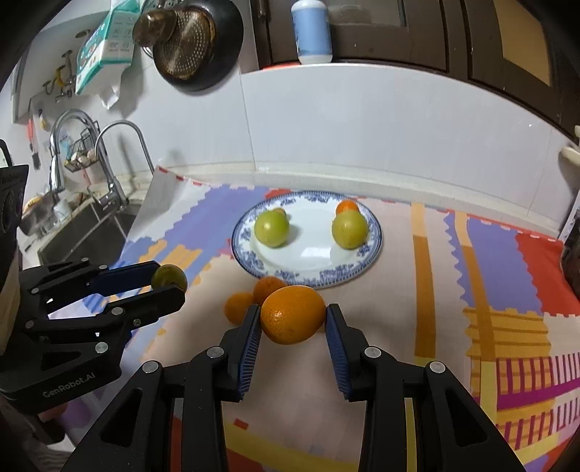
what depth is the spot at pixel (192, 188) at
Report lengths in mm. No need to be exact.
482 mm.
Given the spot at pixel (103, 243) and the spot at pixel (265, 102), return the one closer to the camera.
The spot at pixel (265, 102).
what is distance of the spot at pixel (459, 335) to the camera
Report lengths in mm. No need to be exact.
184 mm.
